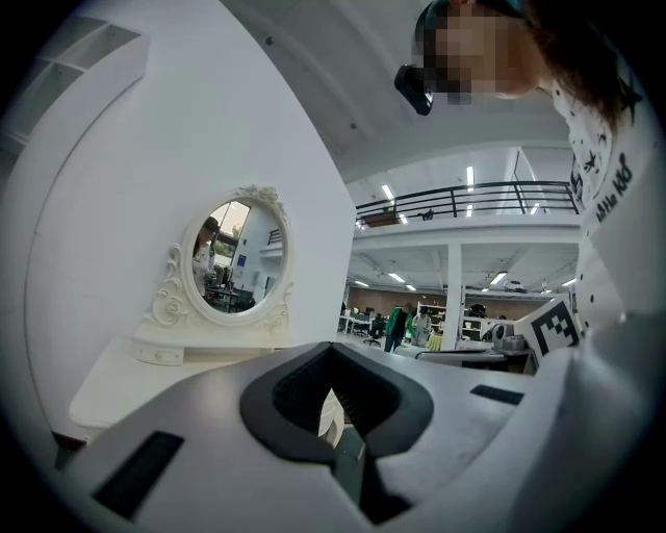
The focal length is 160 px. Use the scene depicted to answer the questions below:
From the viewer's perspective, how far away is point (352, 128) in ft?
11.598

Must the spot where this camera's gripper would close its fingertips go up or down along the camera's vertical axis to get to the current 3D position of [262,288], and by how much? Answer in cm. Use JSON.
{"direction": "down", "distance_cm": 6.2}

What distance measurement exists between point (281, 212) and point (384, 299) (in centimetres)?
549.5

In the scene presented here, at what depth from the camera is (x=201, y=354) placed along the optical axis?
49.0 centimetres

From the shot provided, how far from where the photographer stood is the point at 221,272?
2.050 feet

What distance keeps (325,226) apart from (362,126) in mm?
4316

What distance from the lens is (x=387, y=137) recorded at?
3.510 meters

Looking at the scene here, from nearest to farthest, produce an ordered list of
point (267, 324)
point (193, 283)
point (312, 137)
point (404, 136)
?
point (193, 283) → point (267, 324) → point (312, 137) → point (404, 136)

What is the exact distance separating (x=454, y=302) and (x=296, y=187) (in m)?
2.731

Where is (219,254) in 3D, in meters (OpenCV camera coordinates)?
(-0.512, -0.056, 0.615)

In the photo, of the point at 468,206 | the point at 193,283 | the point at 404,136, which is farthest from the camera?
the point at 404,136

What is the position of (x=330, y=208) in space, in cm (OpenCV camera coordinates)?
(-2.0, -45.5, 117.8)

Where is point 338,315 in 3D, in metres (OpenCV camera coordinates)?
(0.049, 0.422, 1.313)

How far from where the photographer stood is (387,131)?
336.5 cm

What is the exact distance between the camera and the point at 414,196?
3.363 m

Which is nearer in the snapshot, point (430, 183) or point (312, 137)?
point (312, 137)

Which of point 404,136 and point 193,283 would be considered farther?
point 404,136

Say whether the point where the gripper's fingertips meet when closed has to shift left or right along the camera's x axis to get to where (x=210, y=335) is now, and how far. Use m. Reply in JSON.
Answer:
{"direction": "left", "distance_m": 0.538}

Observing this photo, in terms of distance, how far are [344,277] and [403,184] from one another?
15.536 feet

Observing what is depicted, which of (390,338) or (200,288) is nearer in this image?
(200,288)

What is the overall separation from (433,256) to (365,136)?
3.762 meters

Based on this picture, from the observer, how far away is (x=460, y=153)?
3.018m

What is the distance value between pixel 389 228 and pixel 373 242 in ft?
1.622

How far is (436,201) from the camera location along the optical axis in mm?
3166

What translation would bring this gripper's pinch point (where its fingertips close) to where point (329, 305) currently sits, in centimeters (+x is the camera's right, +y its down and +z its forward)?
(-3.6, 24.7, 108.8)

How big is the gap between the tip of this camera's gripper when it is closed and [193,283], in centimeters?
68.9

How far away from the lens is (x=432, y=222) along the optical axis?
107.16 inches
